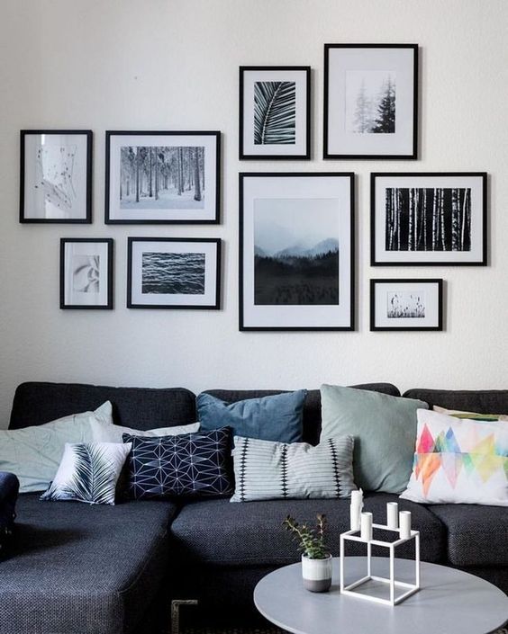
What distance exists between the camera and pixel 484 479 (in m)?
2.82

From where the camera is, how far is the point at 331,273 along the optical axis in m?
3.56

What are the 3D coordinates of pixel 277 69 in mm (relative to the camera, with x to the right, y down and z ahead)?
(112, -1167, 3547)

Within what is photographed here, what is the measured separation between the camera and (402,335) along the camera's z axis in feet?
11.7

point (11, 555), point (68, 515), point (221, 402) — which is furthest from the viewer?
point (221, 402)

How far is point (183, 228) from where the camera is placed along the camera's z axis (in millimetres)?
3570

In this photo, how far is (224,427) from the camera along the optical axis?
122 inches

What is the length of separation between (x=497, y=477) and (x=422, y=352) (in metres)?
0.88

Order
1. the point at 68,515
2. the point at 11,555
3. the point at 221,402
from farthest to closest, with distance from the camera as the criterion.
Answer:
the point at 221,402
the point at 68,515
the point at 11,555

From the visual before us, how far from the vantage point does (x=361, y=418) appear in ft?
10.1

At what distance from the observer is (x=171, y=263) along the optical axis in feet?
11.7

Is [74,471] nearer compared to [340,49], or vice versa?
[74,471]

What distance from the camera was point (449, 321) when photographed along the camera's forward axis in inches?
141

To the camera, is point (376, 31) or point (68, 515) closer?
point (68, 515)

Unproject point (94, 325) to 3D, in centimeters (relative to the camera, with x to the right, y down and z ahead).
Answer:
(-76, 4, 358)

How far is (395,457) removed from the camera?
302 cm

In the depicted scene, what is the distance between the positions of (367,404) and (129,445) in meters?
0.98

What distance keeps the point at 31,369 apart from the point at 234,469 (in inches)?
47.7

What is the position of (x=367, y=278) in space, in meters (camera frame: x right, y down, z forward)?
(0.54, -0.18, 3.58)

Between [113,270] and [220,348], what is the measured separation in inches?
24.7

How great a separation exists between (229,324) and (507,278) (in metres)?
1.34

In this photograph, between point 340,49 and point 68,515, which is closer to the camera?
point 68,515

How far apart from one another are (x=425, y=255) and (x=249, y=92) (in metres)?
1.14
